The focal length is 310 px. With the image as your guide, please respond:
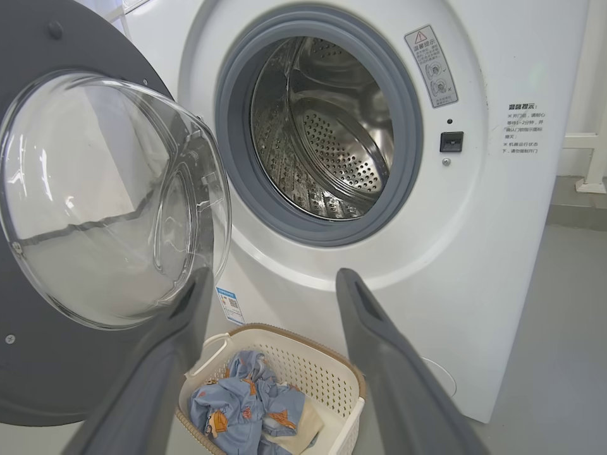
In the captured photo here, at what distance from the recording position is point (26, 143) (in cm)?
21.0

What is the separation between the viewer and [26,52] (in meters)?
0.216

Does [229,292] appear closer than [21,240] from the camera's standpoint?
No

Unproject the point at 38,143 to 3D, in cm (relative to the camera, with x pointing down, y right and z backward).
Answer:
(-6.7, -20.9, -21.8)

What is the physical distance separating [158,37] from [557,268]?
979 mm

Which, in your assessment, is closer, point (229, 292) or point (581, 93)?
point (229, 292)

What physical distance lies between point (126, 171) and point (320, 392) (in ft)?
1.551

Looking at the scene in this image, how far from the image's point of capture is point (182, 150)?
1.108ft

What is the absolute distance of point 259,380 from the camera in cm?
51.7

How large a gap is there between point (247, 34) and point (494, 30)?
272 millimetres

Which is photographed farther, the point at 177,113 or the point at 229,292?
the point at 229,292

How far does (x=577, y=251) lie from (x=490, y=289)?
0.672 m

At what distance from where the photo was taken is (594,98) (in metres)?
0.849

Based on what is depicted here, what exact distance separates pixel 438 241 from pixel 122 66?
0.418 metres

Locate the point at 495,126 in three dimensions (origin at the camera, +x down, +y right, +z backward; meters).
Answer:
(-0.092, 0.173, -0.301)

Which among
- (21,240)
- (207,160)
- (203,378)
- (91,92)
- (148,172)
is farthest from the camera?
(203,378)

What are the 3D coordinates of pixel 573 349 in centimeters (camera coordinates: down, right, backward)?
(22.1, 48.5, -60.3)

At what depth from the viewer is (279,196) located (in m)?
0.572

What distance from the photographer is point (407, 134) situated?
355 mm

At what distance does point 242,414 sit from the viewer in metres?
0.446

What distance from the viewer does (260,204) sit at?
0.533m

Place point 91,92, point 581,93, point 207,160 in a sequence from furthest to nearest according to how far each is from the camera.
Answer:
point 581,93 > point 207,160 > point 91,92

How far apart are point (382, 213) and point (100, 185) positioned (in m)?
0.327
